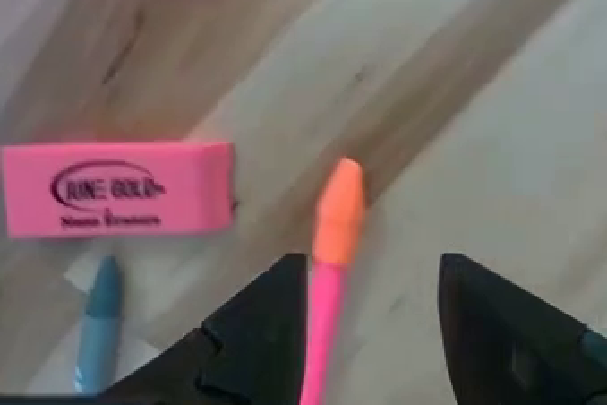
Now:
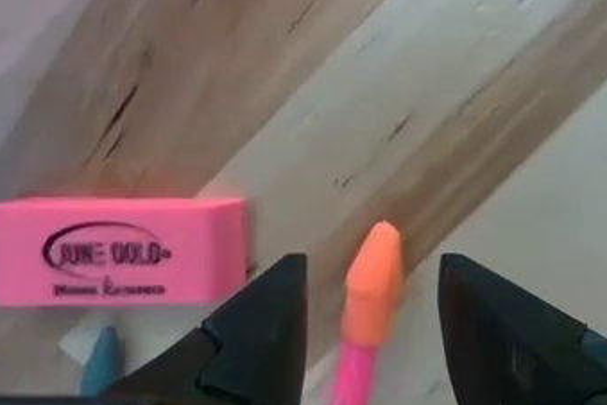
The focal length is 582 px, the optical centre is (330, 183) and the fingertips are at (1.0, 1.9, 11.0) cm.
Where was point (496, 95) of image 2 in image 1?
[442, 48]
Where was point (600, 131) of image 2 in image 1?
[529, 80]
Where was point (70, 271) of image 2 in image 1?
[75, 205]
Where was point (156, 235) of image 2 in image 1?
[151, 172]
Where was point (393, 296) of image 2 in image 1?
[358, 222]
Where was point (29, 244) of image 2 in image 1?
[38, 182]
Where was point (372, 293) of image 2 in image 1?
[341, 220]
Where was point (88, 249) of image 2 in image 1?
[90, 186]
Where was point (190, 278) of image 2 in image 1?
[182, 210]
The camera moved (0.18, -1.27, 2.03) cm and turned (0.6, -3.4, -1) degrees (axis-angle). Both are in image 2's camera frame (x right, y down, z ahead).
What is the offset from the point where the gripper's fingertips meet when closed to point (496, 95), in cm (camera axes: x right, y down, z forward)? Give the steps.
Match in image 1: (442, 48)
Lens distortion: small
Corrected for the turn = (442, 48) rotated by (-0.6, 3.4, 1) degrees = (480, 55)
Parallax in y = 55 − 95 = -40 px
Pixels from centre = 55 − 183 = -128 px
Depth = (focal length × move down − pixels from centre × move ahead) / parallax = (582 × (-1.27) − (-128) × 2.03) / (-40) = (-739.14 − (-259.84)) / (-40) = -479.3 / (-40) = 12.0 cm
Right of the camera = (x − centre x) × depth / focal length = (496 − 330) × 12.0 / 582 = 3.4 cm
Down from the camera = (y − centre y) × depth / focal length = (95 − 183) × 12.0 / 582 = -1.8 cm
From the fingertips = (right, down, depth) − fingertips = (3.4, -1.8, 12.0) − (1.0, 1.9, 11.0) = (2.4, -3.7, 1.0) cm
Between the fingers? no
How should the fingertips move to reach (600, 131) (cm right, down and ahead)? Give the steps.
Match in image 1: (529, 80)
Lens distortion: small
Corrected for the turn = (529, 80) rotated by (-0.6, 3.4, 1) degrees = (570, 88)
Parallax in y = 88 − 131 = -43 px
Pixels from centre = 88 − 183 = -95 px
Depth = (focal length × move down − pixels from centre × move ahead) / parallax = (582 × (-1.27) − (-95) × 2.03) / (-43) = (-739.14 − (-192.85)) / (-43) = -546.29 / (-43) = 12.7 cm
Right of the camera = (x − centre x) × depth / focal length = (600 − 330) × 12.7 / 582 = 5.9 cm
Down from the camera = (y − centre y) × depth / focal length = (131 − 183) × 12.7 / 582 = -1.1 cm
From the fingertips = (right, down, depth) − fingertips = (5.9, -1.1, 12.7) − (1.0, 1.9, 11.0) = (4.9, -3.0, 1.7) cm
Between the fingers? no
